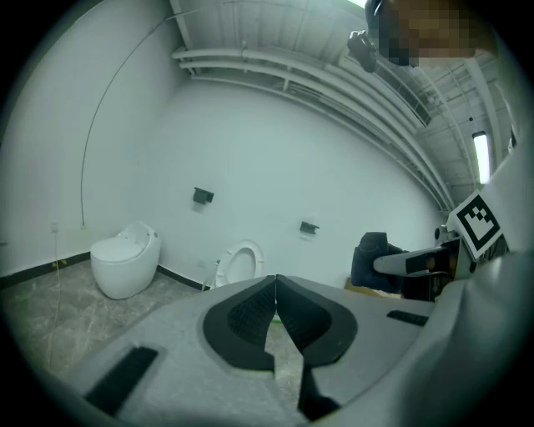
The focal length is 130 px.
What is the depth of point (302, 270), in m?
1.332
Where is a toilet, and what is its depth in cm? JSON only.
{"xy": [240, 264], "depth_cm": 94.8}
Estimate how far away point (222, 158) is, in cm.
122.4
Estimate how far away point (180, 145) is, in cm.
116.7
